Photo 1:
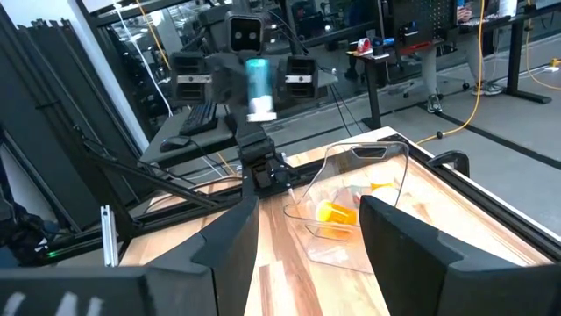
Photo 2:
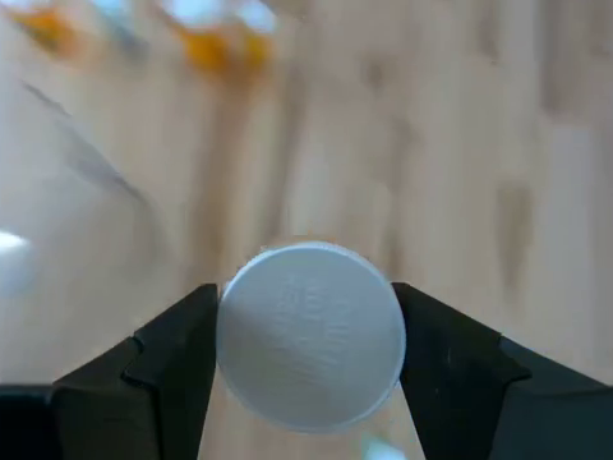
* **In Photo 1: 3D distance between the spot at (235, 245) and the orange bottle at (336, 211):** 47.1 cm
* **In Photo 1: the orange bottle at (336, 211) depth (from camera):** 52.5 cm
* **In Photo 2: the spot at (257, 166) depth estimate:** 38.2 cm
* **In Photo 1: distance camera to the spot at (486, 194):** 49.5 cm
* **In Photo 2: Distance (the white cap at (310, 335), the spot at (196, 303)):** 2.9 cm
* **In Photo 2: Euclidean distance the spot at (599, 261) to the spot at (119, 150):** 44.2 cm
